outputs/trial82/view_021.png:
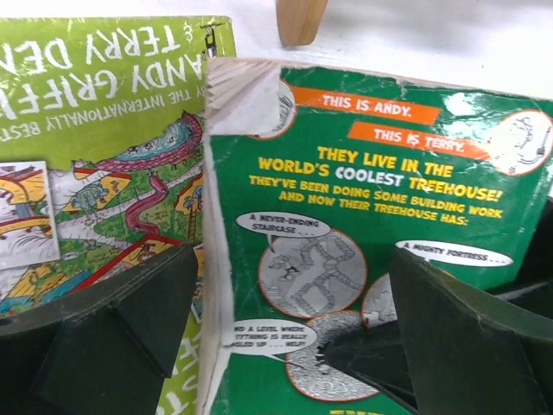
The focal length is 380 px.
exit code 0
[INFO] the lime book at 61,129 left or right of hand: left
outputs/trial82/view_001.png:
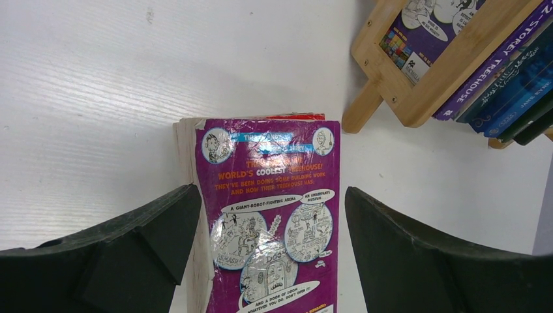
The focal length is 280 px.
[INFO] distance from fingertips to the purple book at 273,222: 6.7 cm
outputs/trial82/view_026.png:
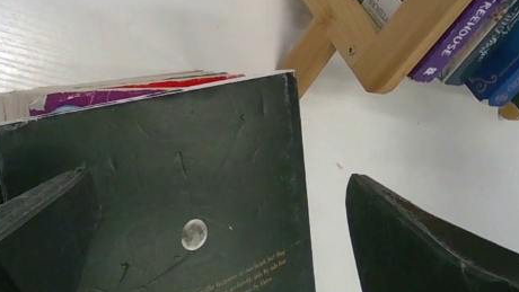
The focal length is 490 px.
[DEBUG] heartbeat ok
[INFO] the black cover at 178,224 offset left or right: 2.0 cm left
